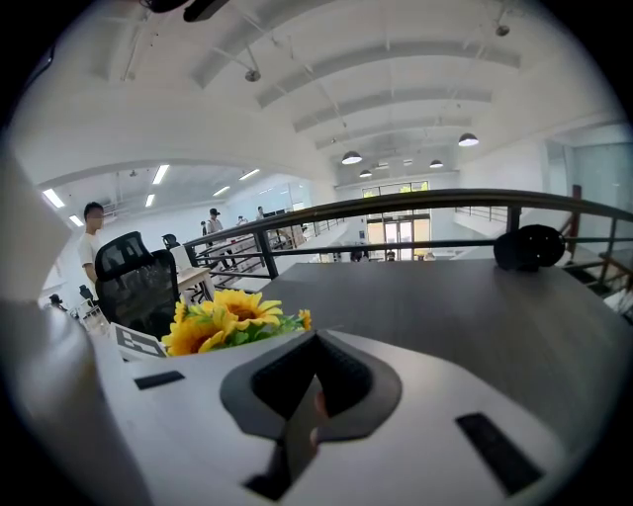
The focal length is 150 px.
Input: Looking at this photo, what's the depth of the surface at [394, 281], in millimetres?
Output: It's roughly 434 mm from the lens.
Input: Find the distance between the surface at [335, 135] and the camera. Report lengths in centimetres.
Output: I'd say 406.4 cm.
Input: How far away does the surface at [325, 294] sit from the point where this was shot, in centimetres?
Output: Estimated at 44.2 cm.
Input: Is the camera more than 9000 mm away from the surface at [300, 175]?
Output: No.
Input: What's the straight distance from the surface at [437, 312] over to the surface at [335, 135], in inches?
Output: I'd say 217.9 in.
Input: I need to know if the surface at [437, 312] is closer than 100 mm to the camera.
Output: No.
